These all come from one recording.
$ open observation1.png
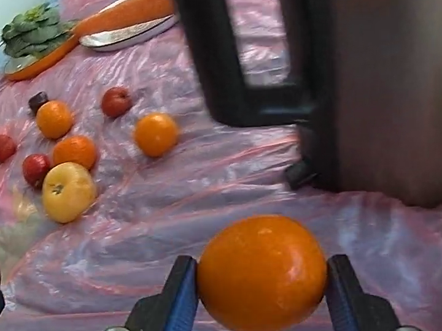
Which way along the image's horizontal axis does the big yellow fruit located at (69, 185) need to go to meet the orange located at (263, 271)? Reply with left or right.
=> right
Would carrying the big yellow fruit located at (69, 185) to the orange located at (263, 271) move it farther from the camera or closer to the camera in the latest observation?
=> closer
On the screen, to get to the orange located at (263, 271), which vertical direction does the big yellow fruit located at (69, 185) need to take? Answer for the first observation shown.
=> down
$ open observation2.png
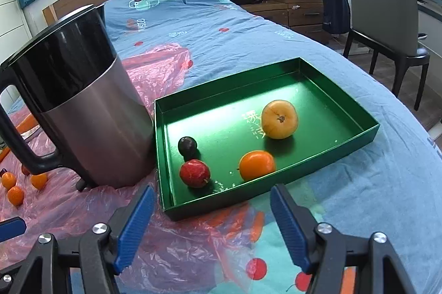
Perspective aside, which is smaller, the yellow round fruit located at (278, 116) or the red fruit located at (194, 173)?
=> red fruit
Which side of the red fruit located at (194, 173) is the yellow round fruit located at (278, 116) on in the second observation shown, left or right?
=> right
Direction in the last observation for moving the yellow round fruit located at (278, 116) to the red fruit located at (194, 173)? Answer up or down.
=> down
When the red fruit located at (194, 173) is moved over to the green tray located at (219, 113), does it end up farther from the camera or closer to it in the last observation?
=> farther
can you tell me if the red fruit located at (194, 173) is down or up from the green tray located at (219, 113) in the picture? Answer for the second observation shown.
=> down
